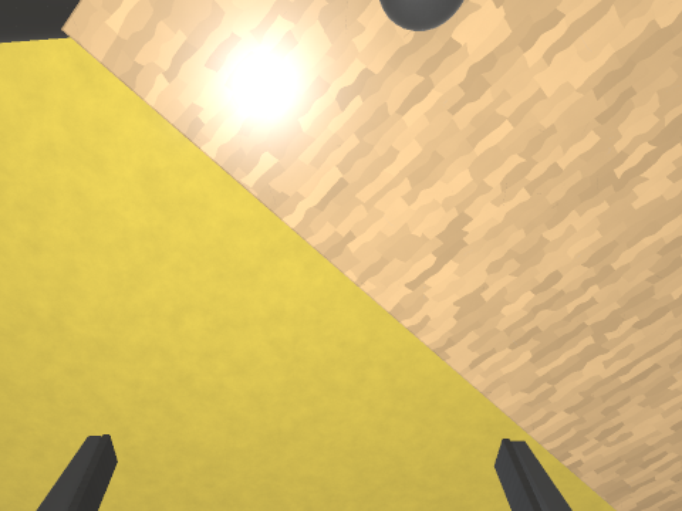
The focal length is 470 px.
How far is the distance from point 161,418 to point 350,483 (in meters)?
0.69

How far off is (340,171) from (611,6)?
0.26 metres

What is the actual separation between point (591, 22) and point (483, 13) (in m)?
0.09

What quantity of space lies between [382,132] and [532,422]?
1.391ft

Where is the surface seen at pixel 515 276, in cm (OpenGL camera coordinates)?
(18.3, -2.2, -51.6)

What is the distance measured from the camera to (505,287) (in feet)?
1.71

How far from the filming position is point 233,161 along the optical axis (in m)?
0.43

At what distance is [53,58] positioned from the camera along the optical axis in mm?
957

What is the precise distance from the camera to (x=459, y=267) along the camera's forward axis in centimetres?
50.5

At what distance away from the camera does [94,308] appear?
4.069ft

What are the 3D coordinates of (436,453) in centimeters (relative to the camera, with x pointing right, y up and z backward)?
(31.5, -66.1, -159.3)

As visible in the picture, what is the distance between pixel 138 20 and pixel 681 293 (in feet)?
1.99

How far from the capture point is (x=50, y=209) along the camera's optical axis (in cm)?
110.4

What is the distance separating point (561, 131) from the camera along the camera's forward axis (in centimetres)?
44.8

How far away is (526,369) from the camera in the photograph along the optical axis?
1.891 ft

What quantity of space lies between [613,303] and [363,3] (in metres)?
0.41

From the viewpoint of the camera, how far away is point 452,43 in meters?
0.41

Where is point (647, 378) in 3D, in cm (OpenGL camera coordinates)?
(36.5, -14.8, -59.6)
